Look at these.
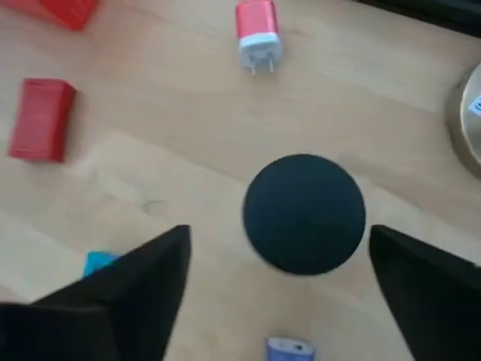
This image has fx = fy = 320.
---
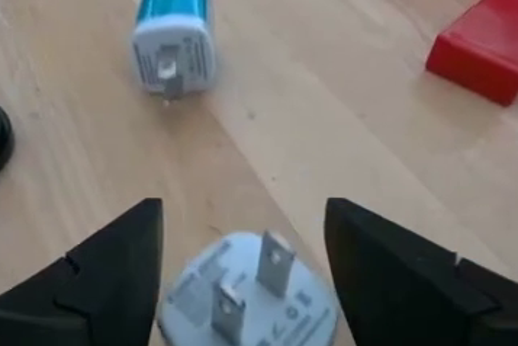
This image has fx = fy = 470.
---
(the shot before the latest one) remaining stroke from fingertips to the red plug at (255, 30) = 13.9 cm
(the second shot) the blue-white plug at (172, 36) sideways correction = 2.0 cm left
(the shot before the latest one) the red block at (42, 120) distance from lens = 24.0 cm
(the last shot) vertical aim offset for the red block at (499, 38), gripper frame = 2.8 cm up
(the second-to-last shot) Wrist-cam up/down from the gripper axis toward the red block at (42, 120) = up
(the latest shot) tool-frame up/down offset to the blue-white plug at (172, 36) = 3.1 cm up
